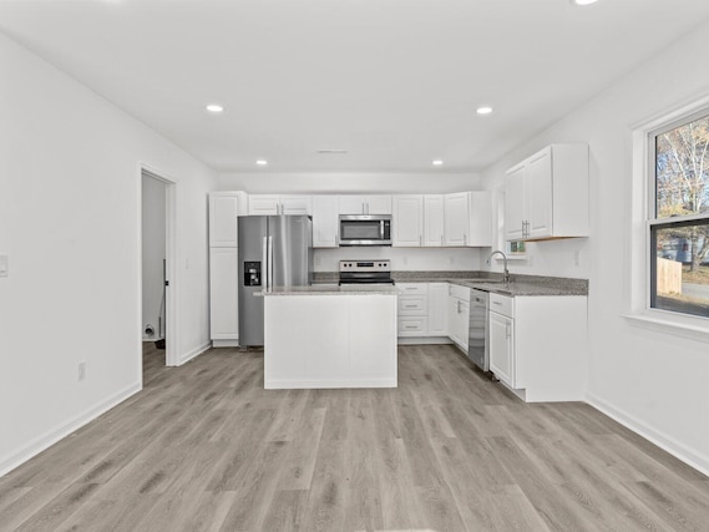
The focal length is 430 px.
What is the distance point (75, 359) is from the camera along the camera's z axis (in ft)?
10.1

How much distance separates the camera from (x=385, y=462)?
2.44 meters

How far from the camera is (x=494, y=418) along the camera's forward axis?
10.3 feet

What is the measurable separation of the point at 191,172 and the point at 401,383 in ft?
11.6

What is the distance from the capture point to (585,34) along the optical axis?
7.88 ft

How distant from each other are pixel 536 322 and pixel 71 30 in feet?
12.3

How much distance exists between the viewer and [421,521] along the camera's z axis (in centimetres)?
188

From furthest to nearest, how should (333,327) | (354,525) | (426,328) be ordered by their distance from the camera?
(426,328), (333,327), (354,525)

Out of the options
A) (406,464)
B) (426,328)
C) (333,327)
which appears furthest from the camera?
(426,328)

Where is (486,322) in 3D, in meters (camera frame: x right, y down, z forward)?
(1.31, 0.55, 4.15)

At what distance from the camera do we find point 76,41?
2.59m

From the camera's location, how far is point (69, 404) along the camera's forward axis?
2977mm

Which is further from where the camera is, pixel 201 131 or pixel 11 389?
pixel 201 131

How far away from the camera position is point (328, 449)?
8.68ft

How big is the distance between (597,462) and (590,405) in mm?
1098

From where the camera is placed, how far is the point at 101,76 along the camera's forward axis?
121 inches

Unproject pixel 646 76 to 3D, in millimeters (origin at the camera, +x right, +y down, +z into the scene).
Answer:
(1933, -1254, 2748)

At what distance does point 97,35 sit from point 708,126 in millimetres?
3573

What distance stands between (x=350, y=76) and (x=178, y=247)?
2.94 m

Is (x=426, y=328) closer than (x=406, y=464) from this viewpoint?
No

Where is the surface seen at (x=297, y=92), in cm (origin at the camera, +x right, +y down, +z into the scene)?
(-44, -134, 331)

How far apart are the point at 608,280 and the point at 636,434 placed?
1.08 meters

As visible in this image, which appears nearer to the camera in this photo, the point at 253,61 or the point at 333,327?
the point at 253,61
